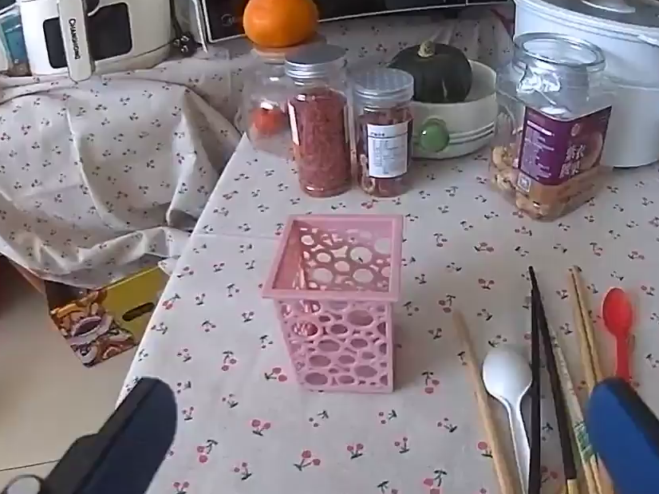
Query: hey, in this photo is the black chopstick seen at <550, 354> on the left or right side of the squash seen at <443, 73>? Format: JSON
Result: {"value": "right"}
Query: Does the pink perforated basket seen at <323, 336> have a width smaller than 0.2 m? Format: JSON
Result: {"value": true}
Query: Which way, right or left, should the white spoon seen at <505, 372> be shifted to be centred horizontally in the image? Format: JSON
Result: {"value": "left"}
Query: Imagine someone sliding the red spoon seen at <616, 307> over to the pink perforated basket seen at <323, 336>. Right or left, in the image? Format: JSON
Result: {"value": "left"}
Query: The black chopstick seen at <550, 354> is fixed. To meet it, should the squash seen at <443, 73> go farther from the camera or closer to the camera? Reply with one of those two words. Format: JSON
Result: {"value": "closer"}
